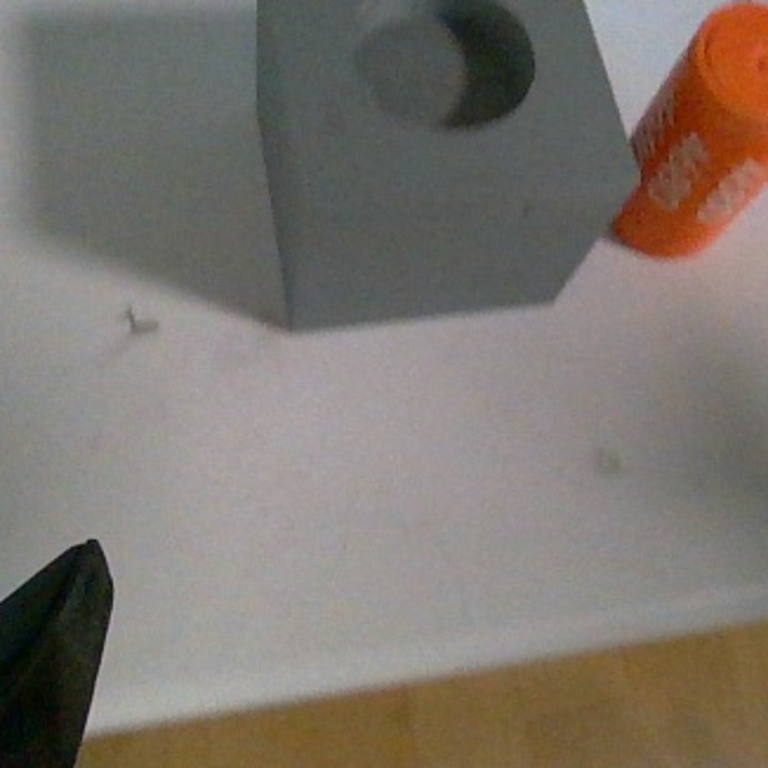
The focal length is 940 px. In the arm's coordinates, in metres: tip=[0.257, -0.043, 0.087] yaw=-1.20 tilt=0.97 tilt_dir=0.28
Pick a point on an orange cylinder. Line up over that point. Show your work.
Orange cylinder: at (755, 83)
Where the gripper would land: (319, 702)
Error right in the image ≈ 0.107 m
Error up in the image ≈ 0.158 m
Image right, in the arm's axes = (cos(yaw), sin(yaw)) = (cos(-1.20), sin(-1.20)) = (0.362, -0.932)
Image up, in the arm's axes = (-sin(yaw), cos(yaw)) = (0.932, 0.362)
Move = error right * image right + error up * image up = 0.107 * (0.362, -0.932) + 0.158 * (0.932, 0.362) = (0.186, -0.043) m
New position = tip + move = (0.257, -0.043) + (0.186, -0.043) = (0.443, -0.086) m
Length of the move = sqrt(0.186^2 + (-0.043)^2) = 0.191 m
Lined up before the move (within 0.02 m)? 0.191 >= 0.02, so no
